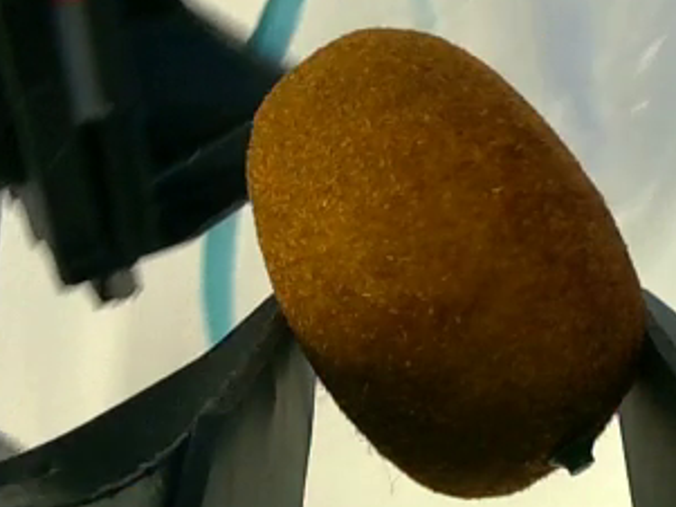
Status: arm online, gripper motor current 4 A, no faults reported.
How far does the orange-brown fruit at pixel (443,261) sit from point (86,229)? (in mm) Roughly is fine. Leave out the unit.
=> 117
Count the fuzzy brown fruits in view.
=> There is one fuzzy brown fruit.
If you measured from the camera, would point (120,310) or point (369,77) be closer?
=> point (369,77)
Find the distance between point (57,214) and the camera. (in mm) Roughly is fine. Leave out the unit.
=> 198
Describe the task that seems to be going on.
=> The gripper seems to be picking up or holding a kiwi.
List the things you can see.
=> A kiwi, dark gripper fingers, and a white surface with teal lines.
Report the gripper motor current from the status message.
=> 4 A
